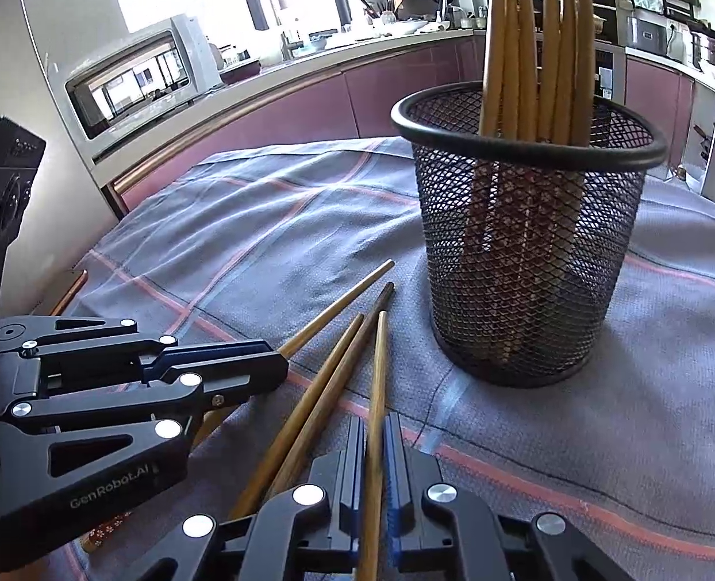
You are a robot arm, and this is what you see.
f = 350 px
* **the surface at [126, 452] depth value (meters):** 0.070
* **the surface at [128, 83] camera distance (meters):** 0.585
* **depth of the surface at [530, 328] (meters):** 0.108
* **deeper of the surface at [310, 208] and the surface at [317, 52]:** surface at [317, 52]
